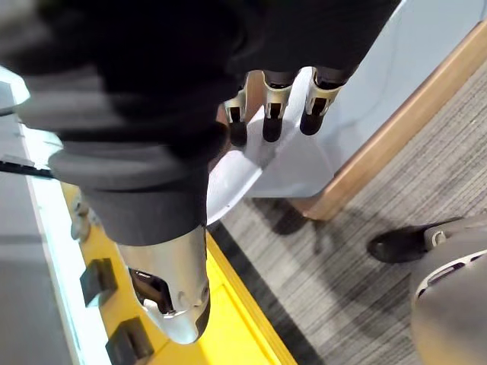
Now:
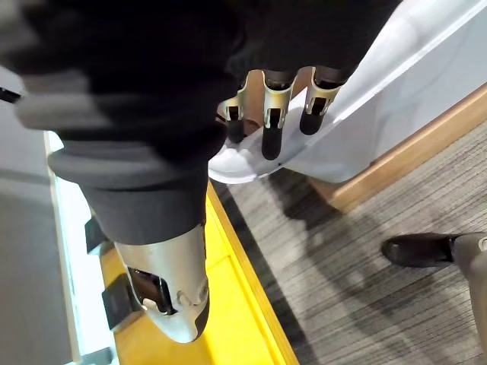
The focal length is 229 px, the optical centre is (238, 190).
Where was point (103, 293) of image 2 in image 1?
[106, 346]
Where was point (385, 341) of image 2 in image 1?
[391, 341]
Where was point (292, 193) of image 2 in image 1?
[277, 209]
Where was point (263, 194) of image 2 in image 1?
[250, 215]
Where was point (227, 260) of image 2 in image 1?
[221, 289]
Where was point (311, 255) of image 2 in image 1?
[305, 268]
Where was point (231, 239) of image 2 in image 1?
[224, 266]
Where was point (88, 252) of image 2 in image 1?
[87, 305]
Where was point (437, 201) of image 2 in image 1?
[409, 196]
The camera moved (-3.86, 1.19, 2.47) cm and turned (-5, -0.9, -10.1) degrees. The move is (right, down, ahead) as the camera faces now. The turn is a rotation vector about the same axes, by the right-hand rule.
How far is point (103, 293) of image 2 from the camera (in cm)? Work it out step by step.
In image 1: (106, 346)
Lens distortion: small
Without the rotation = (106, 346) rotated by (5, 0.9, 10.1) degrees = (95, 294)
Parallax in x = 95 - 103 = -8 px, too small to triangulate
Estimated depth ≈ 62.4 cm
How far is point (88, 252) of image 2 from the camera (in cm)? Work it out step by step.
In image 1: (87, 305)
Lens distortion: small
Without the rotation = (87, 305) rotated by (5, 0.9, 10.1) degrees = (82, 254)
Parallax in x = 82 - 88 = -6 px, too small to triangulate
Estimated depth ≈ 69.6 cm
